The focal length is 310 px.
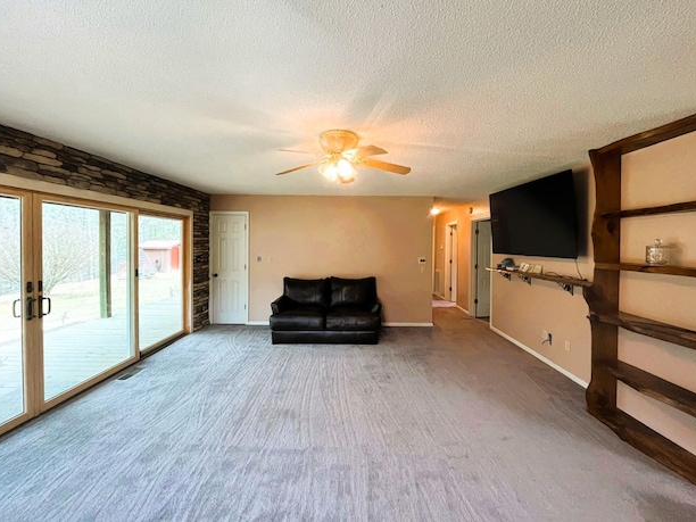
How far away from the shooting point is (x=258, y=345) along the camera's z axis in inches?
176

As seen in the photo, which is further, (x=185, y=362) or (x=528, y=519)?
(x=185, y=362)

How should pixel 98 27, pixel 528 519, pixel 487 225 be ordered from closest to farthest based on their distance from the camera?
1. pixel 98 27
2. pixel 528 519
3. pixel 487 225

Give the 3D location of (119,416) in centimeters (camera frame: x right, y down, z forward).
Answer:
(-187, 128, 259)

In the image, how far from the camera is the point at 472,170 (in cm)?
345

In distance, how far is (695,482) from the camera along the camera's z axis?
1.84 metres

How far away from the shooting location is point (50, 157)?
8.79ft

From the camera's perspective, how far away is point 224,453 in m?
2.14

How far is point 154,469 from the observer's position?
1993 mm

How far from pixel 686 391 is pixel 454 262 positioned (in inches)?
214

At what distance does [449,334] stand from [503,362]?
1211mm

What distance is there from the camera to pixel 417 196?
209 inches

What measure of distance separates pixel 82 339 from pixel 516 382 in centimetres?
452

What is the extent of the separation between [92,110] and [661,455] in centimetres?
442

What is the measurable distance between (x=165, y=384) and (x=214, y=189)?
2996mm

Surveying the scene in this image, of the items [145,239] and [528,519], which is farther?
[145,239]

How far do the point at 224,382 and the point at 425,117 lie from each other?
3087mm

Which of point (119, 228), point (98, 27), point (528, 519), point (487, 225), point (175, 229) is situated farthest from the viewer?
point (487, 225)

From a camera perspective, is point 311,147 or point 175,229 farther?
point 175,229

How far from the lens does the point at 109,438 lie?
2297 mm

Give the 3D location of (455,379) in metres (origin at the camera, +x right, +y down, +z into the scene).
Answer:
(1.16, 1.27, 3.32)

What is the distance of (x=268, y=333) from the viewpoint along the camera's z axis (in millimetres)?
5021

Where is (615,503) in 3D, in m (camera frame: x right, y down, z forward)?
(1.51, 1.36, 1.72)
